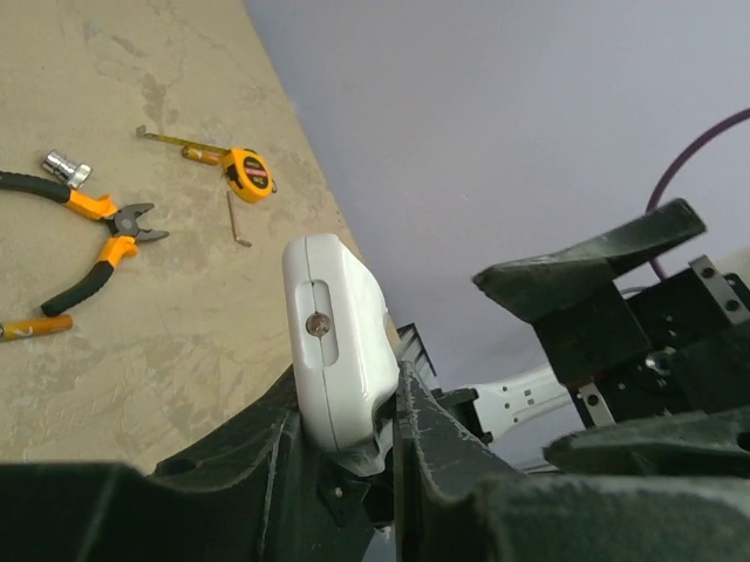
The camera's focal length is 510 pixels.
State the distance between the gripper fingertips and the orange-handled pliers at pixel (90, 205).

Estimated at 31.8 cm.

